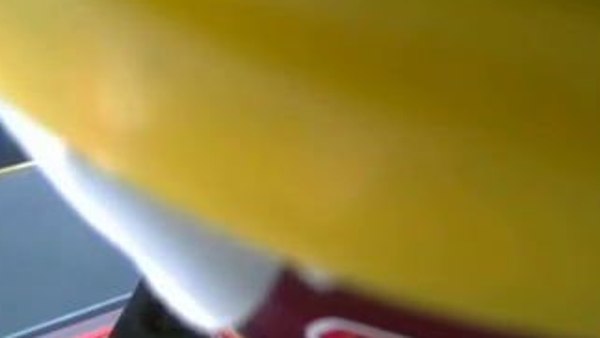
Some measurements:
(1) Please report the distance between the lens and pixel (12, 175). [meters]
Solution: Around 0.357 meters.
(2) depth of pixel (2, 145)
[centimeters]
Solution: The camera is 34.2 centimeters from pixel (2, 145).
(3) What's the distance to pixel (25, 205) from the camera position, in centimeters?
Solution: Depth: 34.4 centimeters.
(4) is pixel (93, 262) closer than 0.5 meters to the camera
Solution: Yes
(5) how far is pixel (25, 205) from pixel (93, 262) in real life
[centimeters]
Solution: About 5.8 centimeters.
